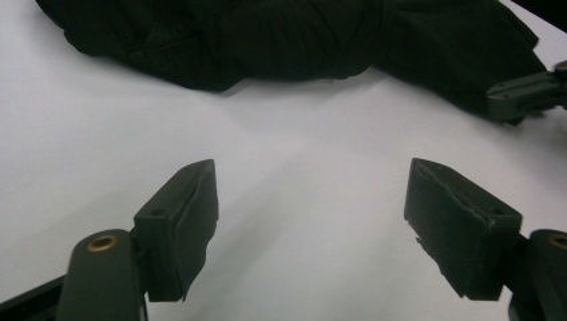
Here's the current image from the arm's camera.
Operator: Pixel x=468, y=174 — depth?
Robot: 8.1 in
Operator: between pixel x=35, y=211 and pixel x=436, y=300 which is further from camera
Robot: pixel x=436, y=300
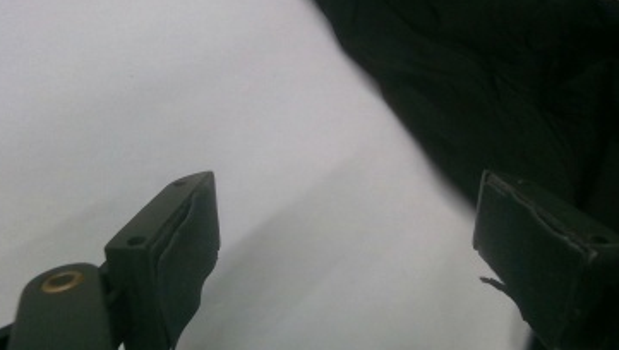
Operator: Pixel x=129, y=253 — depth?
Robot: 2.6 in
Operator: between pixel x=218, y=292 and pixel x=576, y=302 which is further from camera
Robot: pixel x=218, y=292
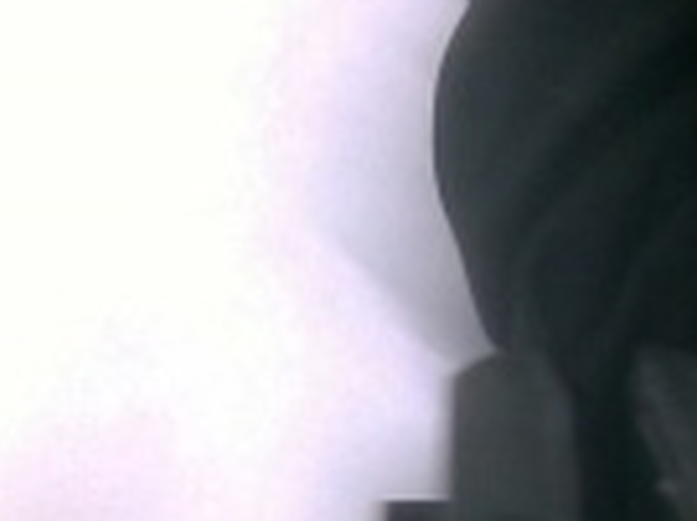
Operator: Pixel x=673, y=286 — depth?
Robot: 3.9 in
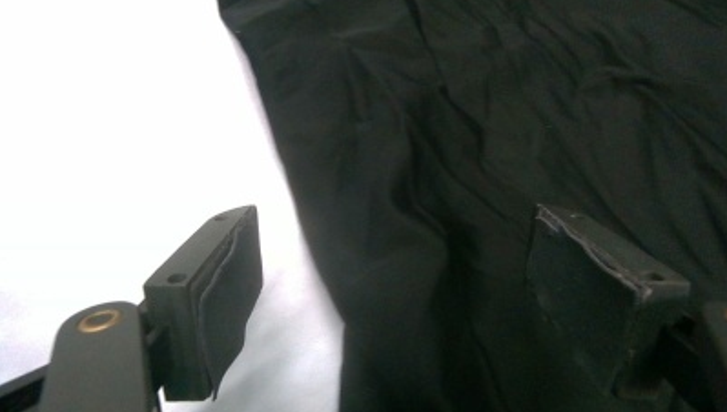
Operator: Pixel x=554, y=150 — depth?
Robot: 5.8 in
